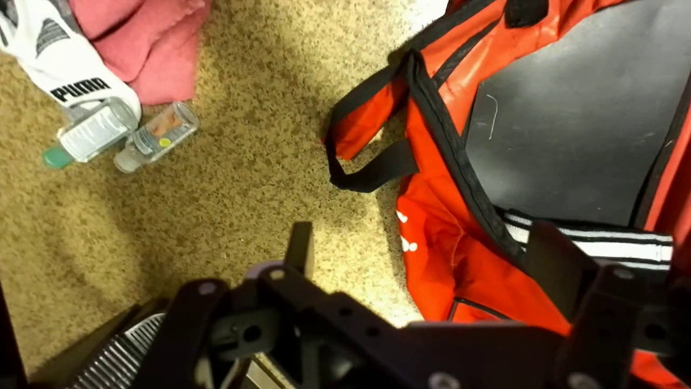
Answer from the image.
approx. length of the small bottle located at [159, 135] = 99 mm
